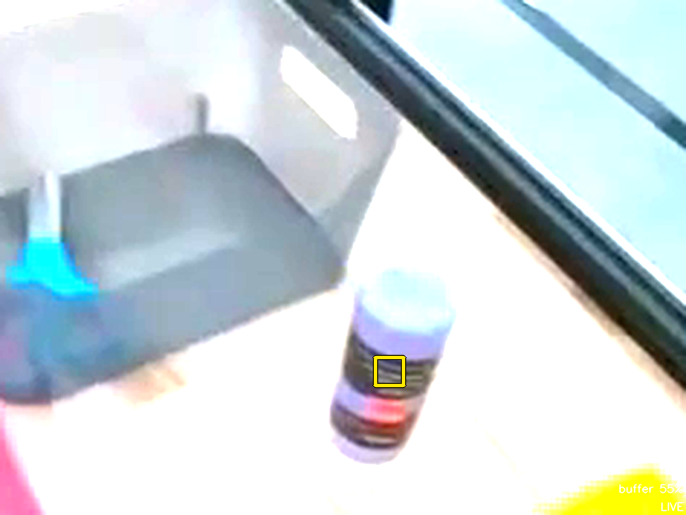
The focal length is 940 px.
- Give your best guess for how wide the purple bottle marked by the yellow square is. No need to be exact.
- 31mm.
